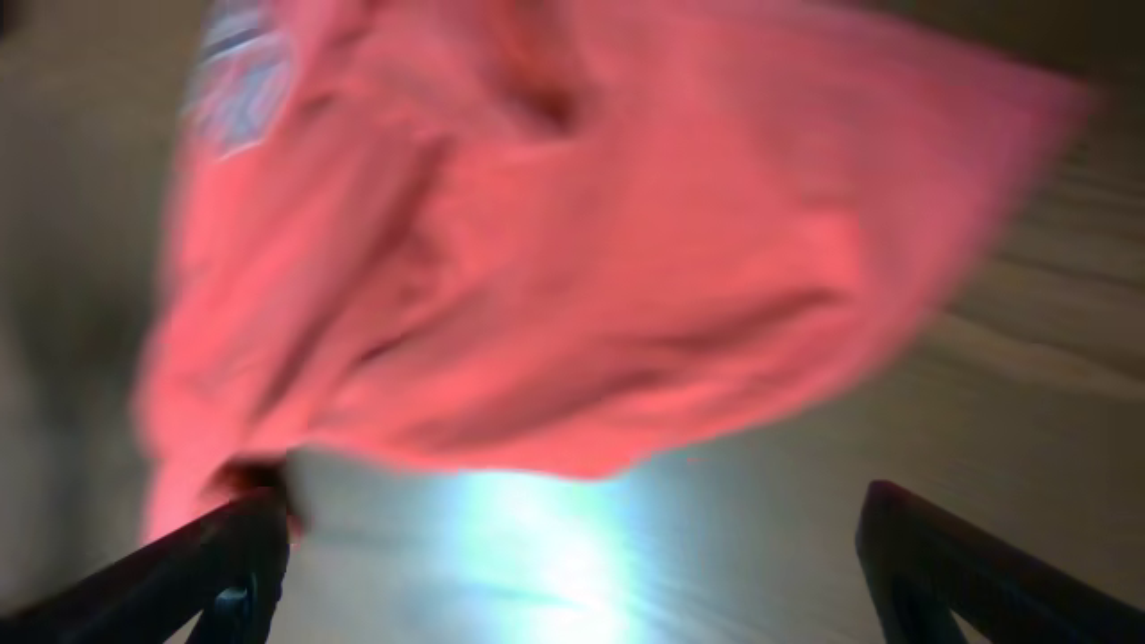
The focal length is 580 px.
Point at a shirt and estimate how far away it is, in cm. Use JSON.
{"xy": [573, 231], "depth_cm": 28.3}
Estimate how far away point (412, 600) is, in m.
0.332
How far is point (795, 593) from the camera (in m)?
0.281
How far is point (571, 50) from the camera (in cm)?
27.0
